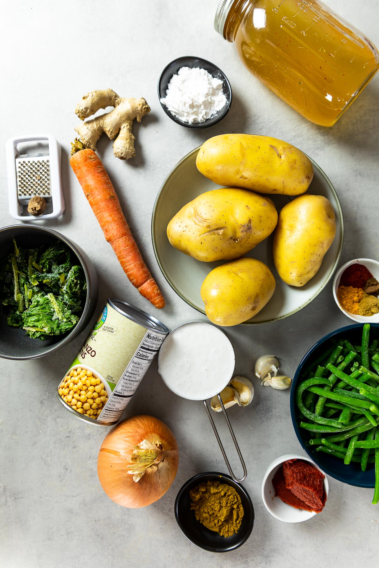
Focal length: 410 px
* **the can of garbanzo beans longest visible dimension:** 117 mm
* **real length of the orange carrot:** 193 mm
* **the can of garbanzo beans grip opening:** 64 mm
* **approx. length of the yellow potato at (255, 163):** 105 mm
* **the orange carrot span across:** 27 mm
